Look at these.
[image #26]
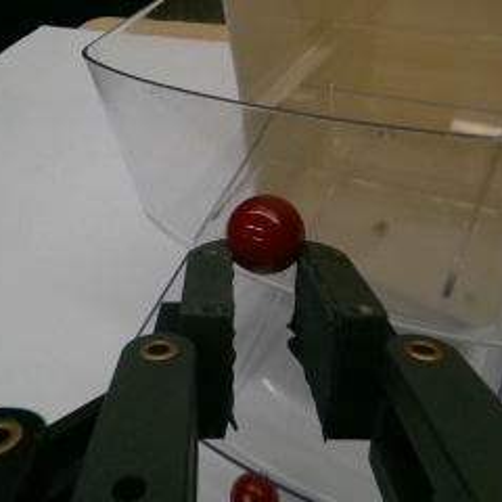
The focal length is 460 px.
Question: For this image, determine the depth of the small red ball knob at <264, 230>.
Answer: Around 101 mm

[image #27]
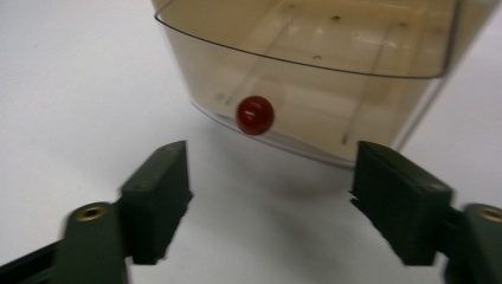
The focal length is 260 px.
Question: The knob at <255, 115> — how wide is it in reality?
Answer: Around 18 mm

